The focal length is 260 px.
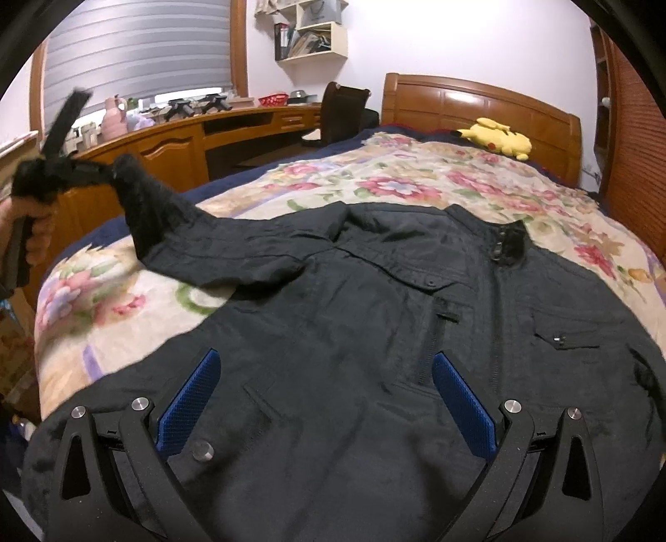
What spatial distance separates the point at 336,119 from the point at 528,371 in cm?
134.2

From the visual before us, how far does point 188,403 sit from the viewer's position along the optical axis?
76mm

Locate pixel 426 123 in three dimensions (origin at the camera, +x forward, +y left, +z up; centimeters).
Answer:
(141.9, -67.9, 103.7)

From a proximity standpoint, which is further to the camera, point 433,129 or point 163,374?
point 433,129

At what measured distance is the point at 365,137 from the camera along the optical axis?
1.341 metres

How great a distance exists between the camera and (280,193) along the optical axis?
1.858ft

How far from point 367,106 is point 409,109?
386 mm

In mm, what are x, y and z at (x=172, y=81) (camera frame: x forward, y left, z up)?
(1049, 974, 1240)

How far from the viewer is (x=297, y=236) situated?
0.312 metres

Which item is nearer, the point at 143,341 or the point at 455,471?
the point at 455,471

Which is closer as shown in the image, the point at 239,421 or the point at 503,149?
the point at 239,421

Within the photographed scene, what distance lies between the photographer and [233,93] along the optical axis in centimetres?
144.4

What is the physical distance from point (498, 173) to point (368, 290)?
3.798 ft

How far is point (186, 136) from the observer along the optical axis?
928mm

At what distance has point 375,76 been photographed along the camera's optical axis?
4.918 feet

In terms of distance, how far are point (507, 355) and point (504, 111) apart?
1768mm

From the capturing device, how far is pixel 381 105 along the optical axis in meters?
1.536

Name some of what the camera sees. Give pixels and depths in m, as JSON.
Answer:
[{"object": "bed", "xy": [125, 300], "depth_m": 0.254}, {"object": "yellow plush", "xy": [495, 139], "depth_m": 1.078}, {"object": "black jacket", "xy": [375, 333], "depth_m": 0.211}, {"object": "wooden headboard", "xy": [478, 100], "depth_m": 1.171}, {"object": "floral blanket", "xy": [416, 184], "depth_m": 0.635}, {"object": "sleeve", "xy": [208, 246], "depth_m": 0.348}]
